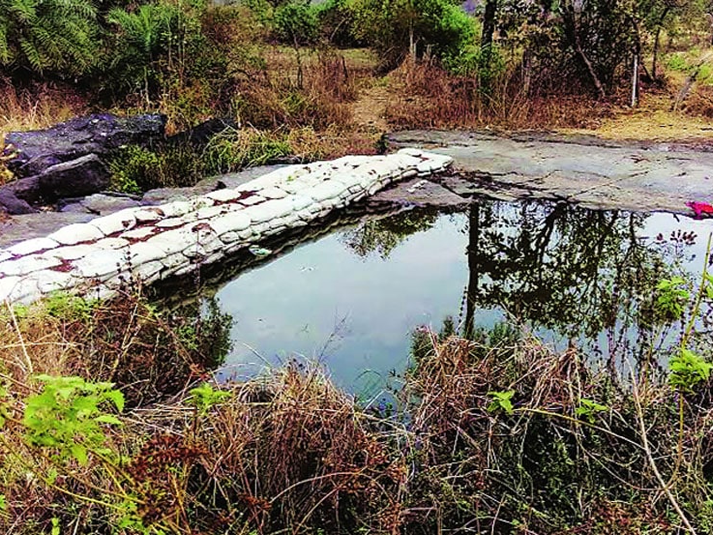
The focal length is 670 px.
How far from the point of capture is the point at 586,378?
9.01ft

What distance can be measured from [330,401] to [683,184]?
4.93 meters

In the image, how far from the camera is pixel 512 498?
7.17 feet

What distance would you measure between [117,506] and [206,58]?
733 cm

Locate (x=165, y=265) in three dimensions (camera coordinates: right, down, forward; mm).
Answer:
(-1263, -13, 4419)

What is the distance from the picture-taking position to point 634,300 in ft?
13.0

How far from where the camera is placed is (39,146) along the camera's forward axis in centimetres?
637

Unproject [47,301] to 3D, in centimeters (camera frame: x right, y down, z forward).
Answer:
(-162, 18, 350)

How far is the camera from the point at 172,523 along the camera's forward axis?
1625 mm

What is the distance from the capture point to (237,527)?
2.09m

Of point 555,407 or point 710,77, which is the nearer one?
point 555,407

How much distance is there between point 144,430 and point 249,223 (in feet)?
9.08

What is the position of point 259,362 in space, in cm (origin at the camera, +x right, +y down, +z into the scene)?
(-52, 51, 357)

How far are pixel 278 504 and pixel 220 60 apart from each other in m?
6.95

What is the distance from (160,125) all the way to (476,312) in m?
4.47

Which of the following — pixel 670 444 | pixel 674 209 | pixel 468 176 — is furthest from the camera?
pixel 468 176

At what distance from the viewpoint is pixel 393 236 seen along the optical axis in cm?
546

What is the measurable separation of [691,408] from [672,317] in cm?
58

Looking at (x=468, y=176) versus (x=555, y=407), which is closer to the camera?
(x=555, y=407)

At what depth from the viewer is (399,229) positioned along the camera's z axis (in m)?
5.60

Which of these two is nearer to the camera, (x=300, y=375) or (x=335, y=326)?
(x=300, y=375)

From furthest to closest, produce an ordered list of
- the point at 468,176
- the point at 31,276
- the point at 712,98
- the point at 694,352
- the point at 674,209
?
1. the point at 712,98
2. the point at 468,176
3. the point at 674,209
4. the point at 31,276
5. the point at 694,352

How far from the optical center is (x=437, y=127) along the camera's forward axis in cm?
847
